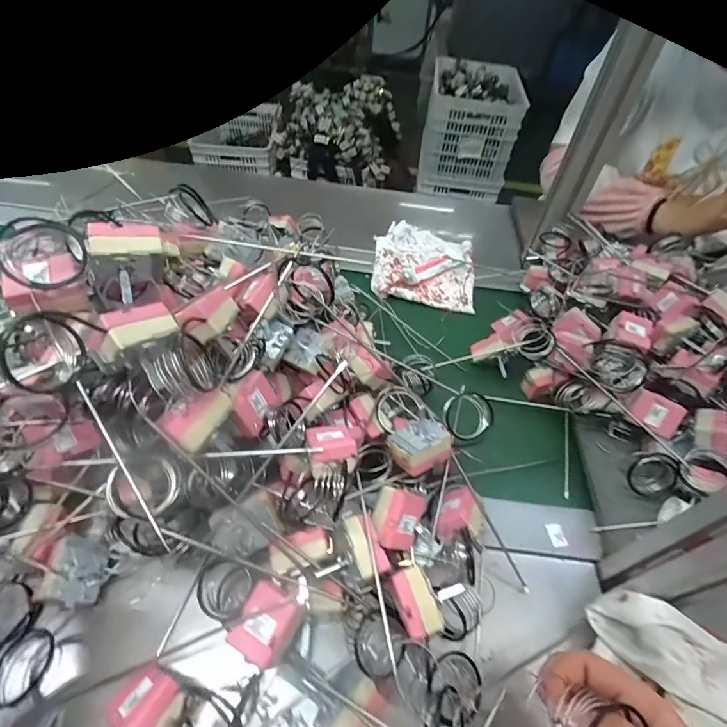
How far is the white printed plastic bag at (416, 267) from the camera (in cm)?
64.1
